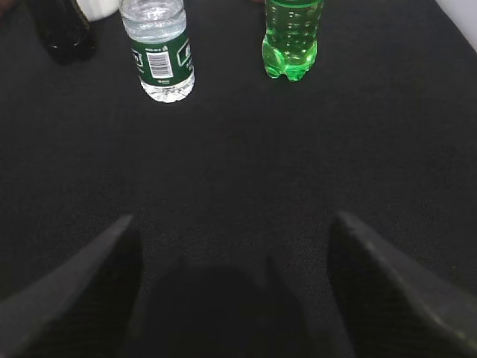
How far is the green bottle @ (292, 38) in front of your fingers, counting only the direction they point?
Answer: about 11.2 in
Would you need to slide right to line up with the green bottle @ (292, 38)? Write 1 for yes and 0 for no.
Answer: 1
